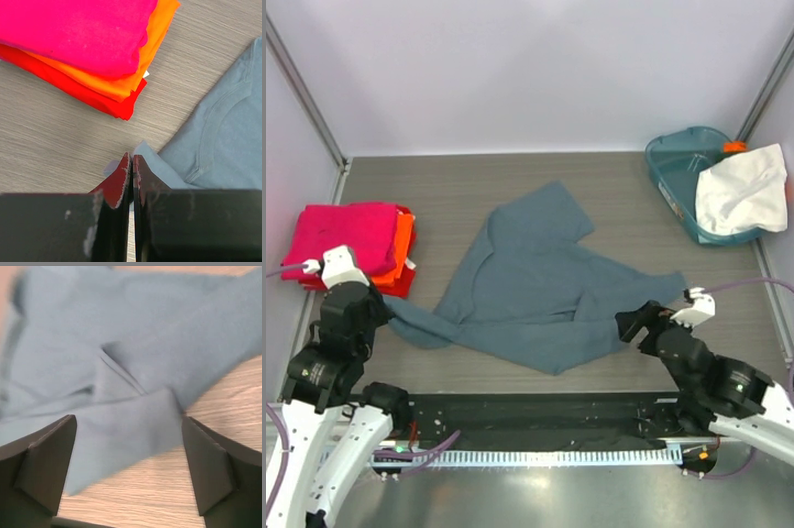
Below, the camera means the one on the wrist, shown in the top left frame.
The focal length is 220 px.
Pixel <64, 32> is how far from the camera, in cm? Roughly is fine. Around 24 cm.
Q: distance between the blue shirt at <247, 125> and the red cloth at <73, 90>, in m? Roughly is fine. Just about 0.32 m.
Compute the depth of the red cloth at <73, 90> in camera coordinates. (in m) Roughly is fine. Depth: 0.29 m.
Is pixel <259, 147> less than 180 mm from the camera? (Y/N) N.
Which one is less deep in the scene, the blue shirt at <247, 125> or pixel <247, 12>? The blue shirt at <247, 125> is closest.
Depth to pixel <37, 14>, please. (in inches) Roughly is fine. Estimated at 10 in.
